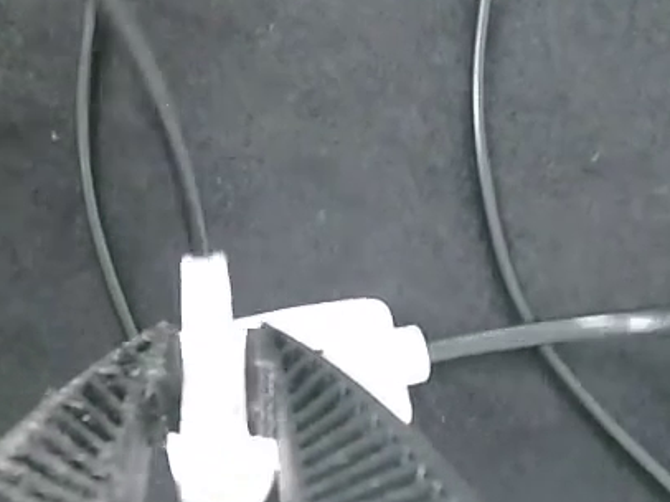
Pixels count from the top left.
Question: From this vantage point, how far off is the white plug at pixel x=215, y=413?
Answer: Roughly 12.0 cm from the viewpoint.

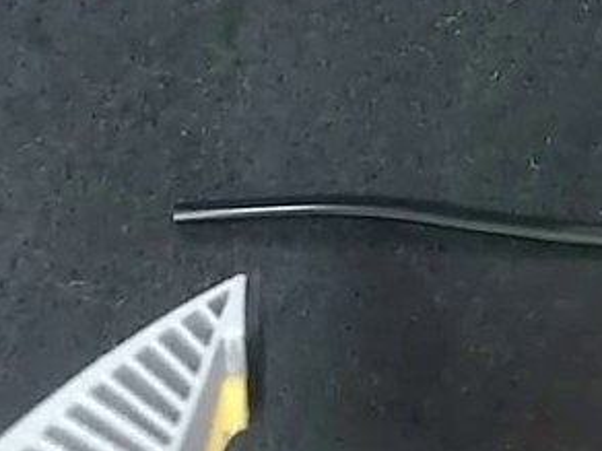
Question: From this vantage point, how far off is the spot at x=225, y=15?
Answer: Roughly 17.6 cm from the viewpoint.

